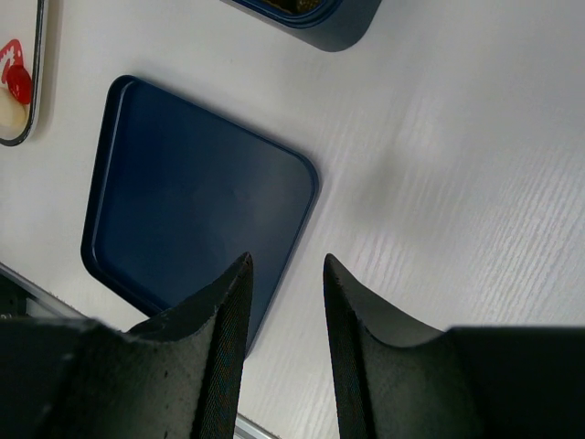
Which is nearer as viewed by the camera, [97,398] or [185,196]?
[97,398]

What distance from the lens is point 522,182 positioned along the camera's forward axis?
0.622ft

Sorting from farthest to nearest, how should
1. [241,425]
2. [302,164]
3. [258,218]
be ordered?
1. [241,425]
2. [258,218]
3. [302,164]

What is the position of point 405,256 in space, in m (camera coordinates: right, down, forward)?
(0.069, 0.023, 0.222)

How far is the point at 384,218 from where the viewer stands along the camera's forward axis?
223 millimetres

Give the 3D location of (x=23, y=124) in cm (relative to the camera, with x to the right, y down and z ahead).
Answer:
(-24.6, -8.6, 32.2)

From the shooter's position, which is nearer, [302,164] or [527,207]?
[527,207]

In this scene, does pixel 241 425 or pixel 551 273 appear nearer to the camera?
pixel 551 273

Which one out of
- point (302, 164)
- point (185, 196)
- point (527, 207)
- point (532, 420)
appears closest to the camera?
point (532, 420)

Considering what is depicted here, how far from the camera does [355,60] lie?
211mm

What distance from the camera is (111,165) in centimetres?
30.3

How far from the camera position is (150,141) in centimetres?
28.2

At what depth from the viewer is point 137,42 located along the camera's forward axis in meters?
0.27

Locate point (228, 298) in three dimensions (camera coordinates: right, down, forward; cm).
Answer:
(-1.7, 2.1, 9.4)

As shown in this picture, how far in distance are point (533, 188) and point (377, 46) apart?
0.12 meters

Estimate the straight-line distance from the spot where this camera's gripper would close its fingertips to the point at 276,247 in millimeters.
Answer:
107

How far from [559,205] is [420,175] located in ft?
0.23

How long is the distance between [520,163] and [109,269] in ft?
1.10

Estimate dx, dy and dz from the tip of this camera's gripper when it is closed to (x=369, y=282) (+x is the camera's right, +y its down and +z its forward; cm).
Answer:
(5.3, 2.3, 8.5)

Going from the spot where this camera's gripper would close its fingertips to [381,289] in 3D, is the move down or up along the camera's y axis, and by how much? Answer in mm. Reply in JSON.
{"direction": "down", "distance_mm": 28}

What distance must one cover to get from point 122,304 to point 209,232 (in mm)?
133

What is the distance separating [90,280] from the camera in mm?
347

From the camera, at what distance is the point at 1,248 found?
397 millimetres

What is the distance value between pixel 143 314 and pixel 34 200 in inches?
6.45

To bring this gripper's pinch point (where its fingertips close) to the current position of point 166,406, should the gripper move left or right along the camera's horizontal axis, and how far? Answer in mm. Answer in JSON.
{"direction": "left", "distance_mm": 17}

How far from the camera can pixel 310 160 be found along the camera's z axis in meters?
0.23
